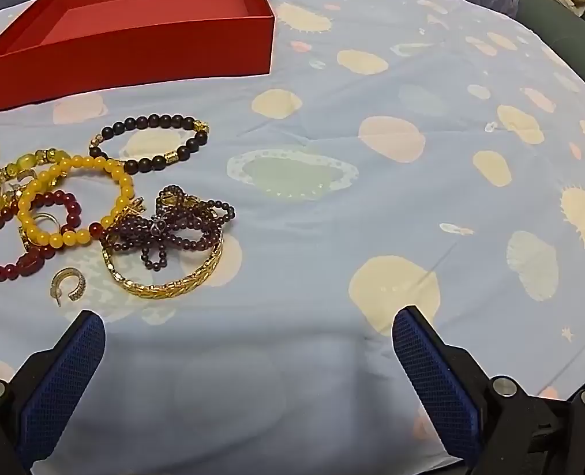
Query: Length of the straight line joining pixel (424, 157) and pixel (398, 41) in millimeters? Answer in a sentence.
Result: It comes to 181 millimetres.
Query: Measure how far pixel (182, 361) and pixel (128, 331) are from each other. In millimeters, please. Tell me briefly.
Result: Just about 27 millimetres.
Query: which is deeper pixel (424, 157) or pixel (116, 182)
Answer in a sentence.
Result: Pixel (424, 157) is the farther one.
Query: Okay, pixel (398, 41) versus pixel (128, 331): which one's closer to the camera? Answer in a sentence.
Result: That's pixel (128, 331).
